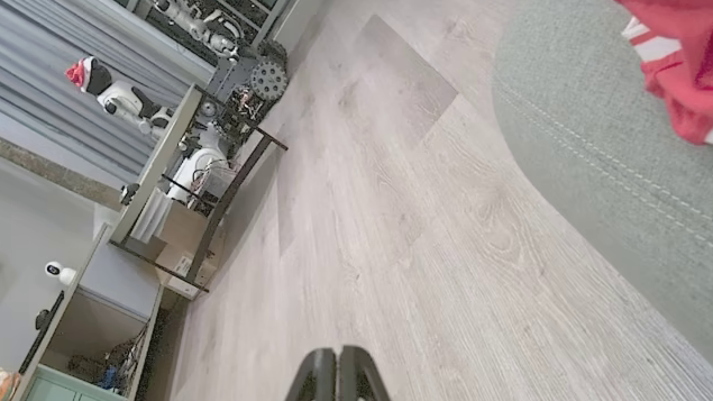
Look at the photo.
lens-to-spot at pixel (x=317, y=164) distance: 1.99 metres.
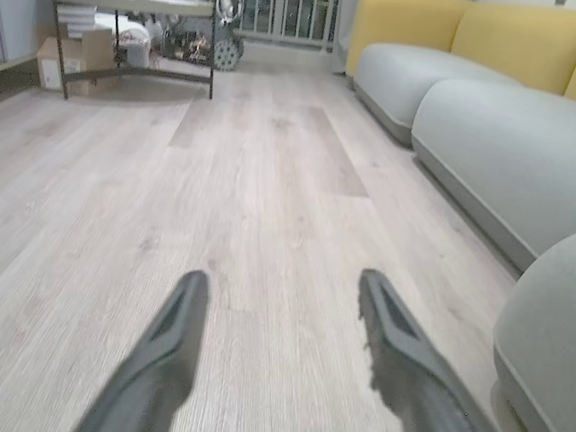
lens-to-spot at pixel (x=395, y=99) distance: 1.95 metres.
